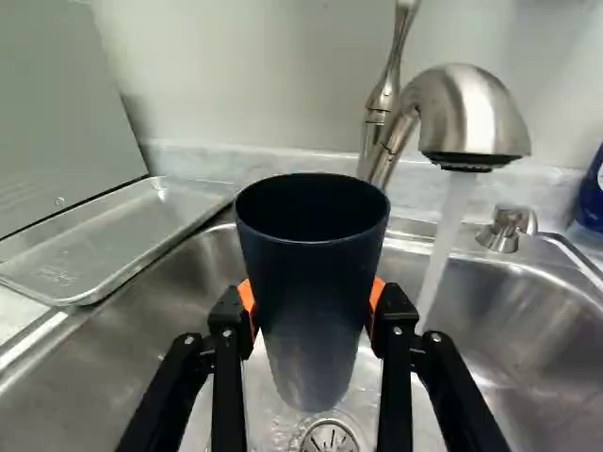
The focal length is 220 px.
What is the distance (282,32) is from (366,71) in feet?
0.493

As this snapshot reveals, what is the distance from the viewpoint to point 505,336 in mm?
319

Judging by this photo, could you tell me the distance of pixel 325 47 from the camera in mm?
355

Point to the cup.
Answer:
(311, 283)

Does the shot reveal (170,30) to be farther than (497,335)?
Yes

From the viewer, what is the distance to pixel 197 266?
1.188ft

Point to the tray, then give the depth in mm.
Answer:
(103, 250), 320 mm

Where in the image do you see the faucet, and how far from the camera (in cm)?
(471,114), 11.1 cm

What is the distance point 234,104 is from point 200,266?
31.5 cm

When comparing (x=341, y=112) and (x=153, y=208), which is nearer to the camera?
(x=341, y=112)

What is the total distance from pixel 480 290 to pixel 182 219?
48.3 cm

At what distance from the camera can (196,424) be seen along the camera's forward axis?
1.061ft

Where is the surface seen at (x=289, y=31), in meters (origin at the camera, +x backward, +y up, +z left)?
(-0.355, 0.326, 0.032)

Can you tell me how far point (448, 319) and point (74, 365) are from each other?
0.476m

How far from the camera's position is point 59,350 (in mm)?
210

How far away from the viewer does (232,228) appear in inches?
15.24

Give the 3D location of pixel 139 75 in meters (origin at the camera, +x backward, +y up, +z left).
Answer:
(-0.453, 0.328, 0.348)

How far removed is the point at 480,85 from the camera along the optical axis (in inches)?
4.51

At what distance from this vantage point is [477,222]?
391 mm

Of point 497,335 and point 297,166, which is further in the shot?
point 297,166
